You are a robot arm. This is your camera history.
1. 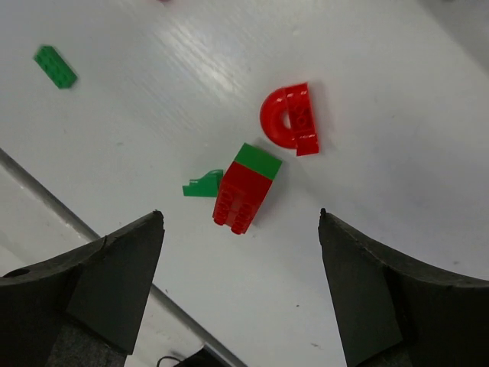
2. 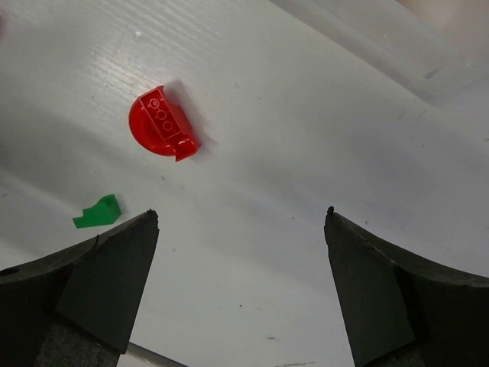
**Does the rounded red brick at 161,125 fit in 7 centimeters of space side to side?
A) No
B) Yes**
B

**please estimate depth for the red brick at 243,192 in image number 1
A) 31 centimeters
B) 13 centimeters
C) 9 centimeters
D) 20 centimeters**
D

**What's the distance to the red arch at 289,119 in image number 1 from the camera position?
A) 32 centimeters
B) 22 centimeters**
B

